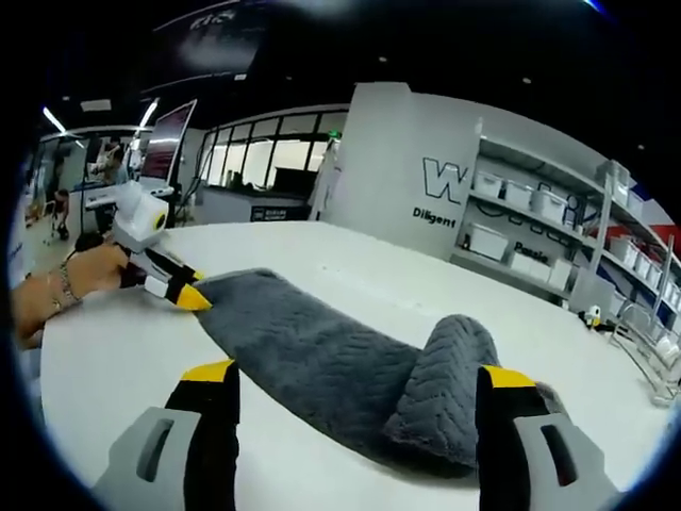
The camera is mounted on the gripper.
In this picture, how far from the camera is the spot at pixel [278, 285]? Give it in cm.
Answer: 34
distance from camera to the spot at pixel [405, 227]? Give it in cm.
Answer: 264
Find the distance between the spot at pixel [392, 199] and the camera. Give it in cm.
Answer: 263
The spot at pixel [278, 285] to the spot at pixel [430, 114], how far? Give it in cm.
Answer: 288
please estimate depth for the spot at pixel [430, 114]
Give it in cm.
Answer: 221
